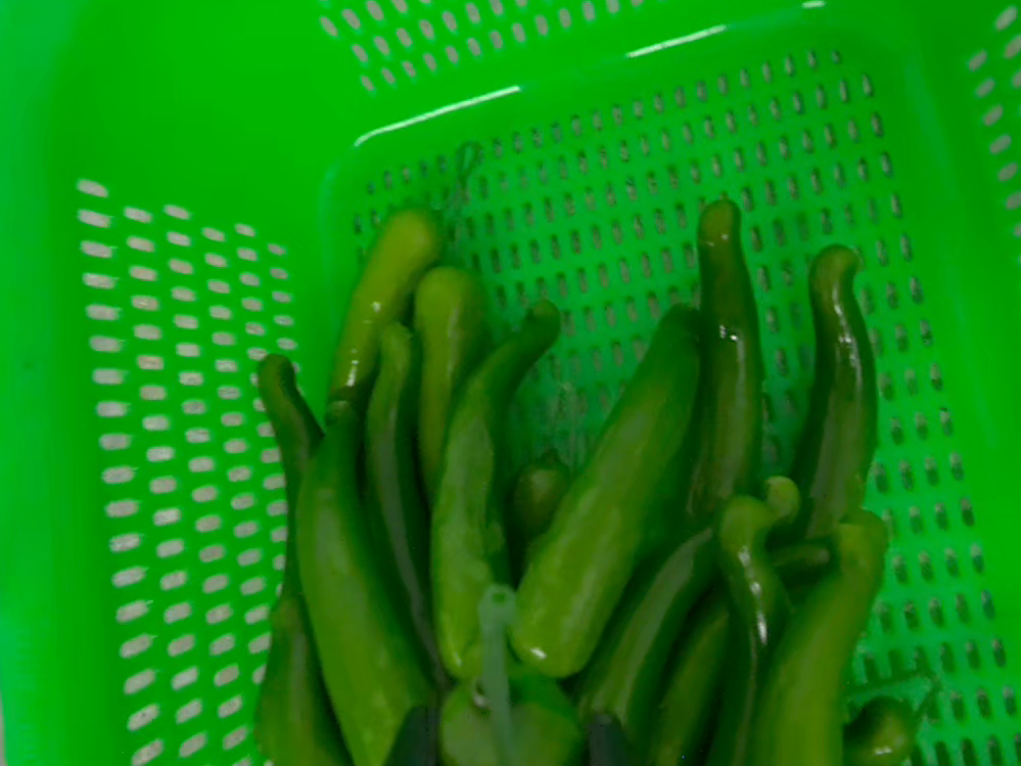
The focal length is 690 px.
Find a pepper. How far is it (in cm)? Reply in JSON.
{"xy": [609, 523], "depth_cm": 15.4}
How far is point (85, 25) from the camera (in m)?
0.16
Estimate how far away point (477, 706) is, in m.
0.09
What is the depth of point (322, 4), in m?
0.19
